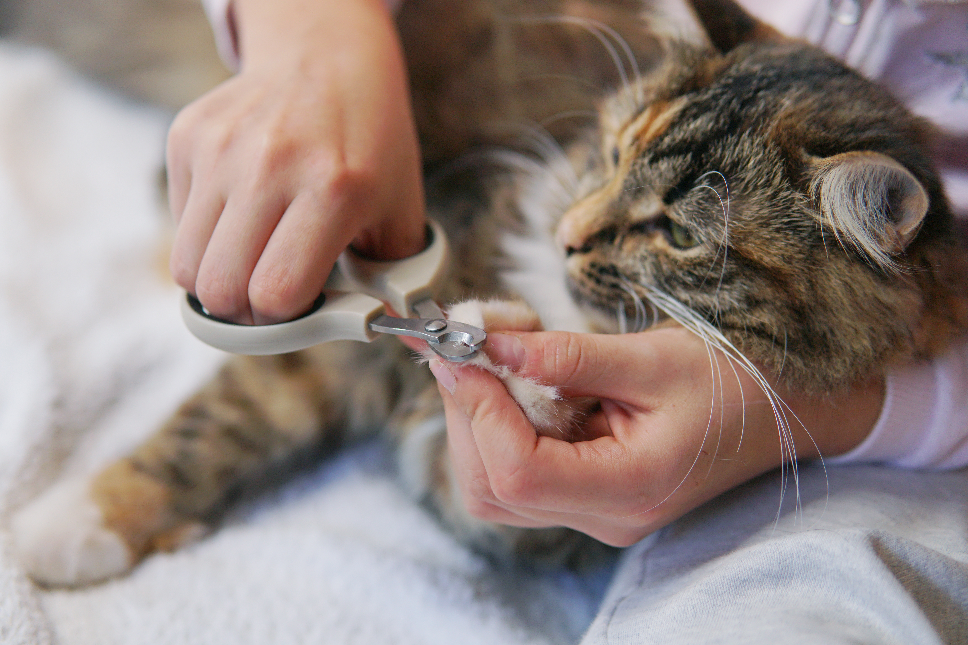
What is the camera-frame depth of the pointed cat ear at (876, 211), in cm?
43.0
